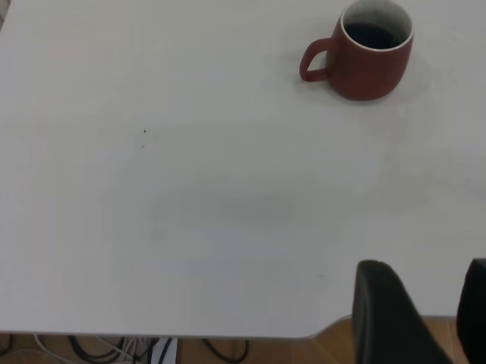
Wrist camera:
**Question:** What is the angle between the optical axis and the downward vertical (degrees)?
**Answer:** approx. 26°

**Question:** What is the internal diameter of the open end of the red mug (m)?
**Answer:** approx. 0.071 metres

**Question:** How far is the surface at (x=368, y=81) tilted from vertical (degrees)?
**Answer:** approx. 3°

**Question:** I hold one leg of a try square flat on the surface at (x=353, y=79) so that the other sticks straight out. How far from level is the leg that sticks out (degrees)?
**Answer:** approx. 3°

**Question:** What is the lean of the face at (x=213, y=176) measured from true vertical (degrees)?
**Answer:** approx. 90°

